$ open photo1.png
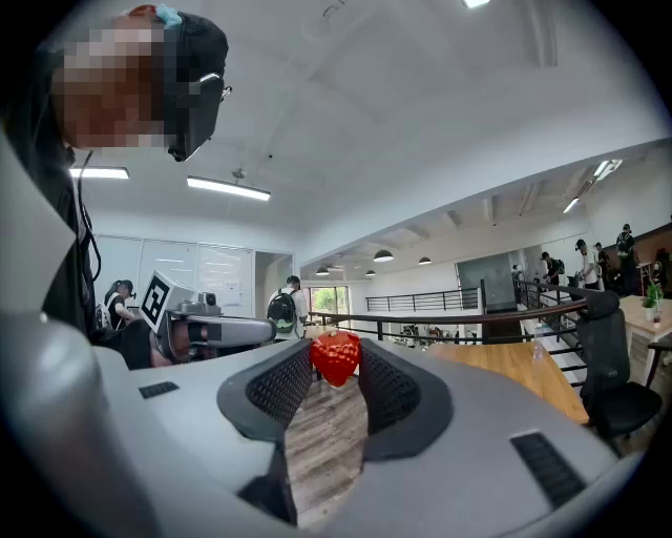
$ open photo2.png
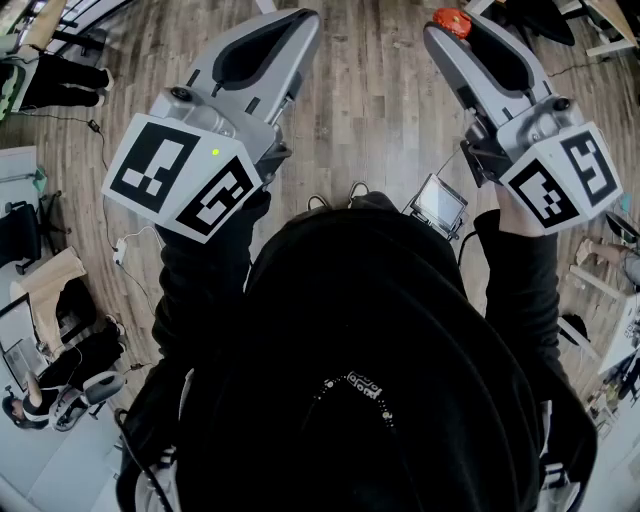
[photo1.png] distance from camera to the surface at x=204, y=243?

2.06 meters

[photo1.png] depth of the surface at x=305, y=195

2.91 meters

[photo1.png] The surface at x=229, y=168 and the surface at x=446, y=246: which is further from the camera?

the surface at x=446, y=246

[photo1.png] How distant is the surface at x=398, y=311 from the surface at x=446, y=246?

3.10 meters

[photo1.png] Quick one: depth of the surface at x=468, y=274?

4.59 meters

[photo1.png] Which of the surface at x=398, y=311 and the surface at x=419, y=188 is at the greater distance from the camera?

the surface at x=398, y=311

